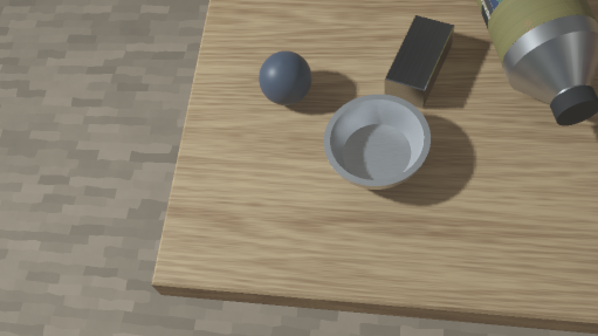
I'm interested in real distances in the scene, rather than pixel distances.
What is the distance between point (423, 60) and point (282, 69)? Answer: 4.3 inches
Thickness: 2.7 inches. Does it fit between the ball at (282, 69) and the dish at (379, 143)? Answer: nope
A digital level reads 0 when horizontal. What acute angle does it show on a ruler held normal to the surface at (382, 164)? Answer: 90 deg
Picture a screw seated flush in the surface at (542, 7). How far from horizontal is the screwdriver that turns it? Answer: 76 deg
